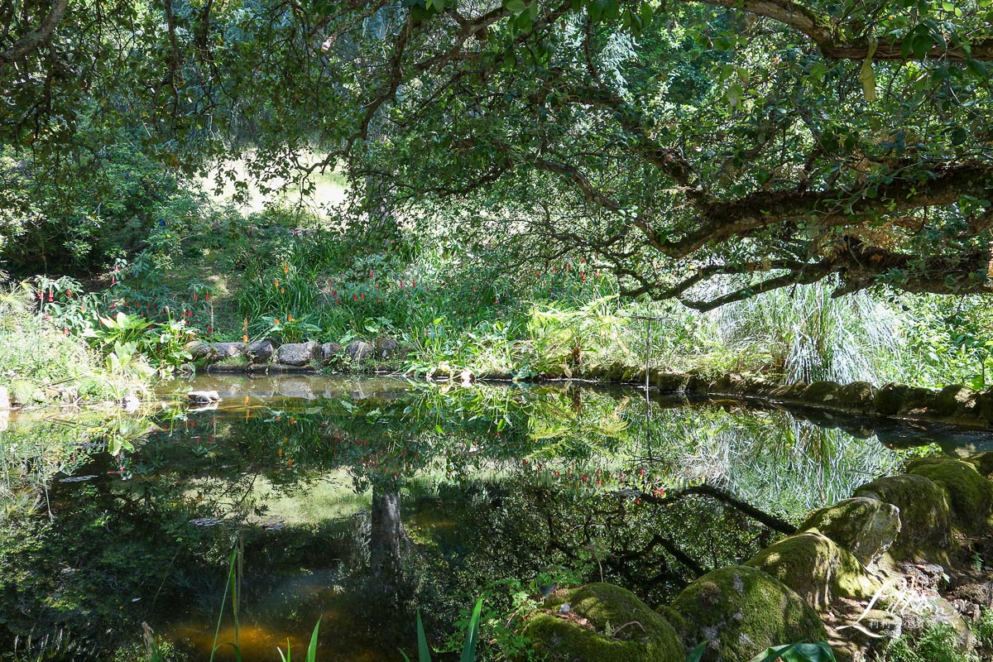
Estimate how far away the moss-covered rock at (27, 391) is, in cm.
718.4
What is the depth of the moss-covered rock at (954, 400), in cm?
610.2
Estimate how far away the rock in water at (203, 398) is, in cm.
798.4
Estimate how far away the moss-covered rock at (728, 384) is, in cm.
839.1
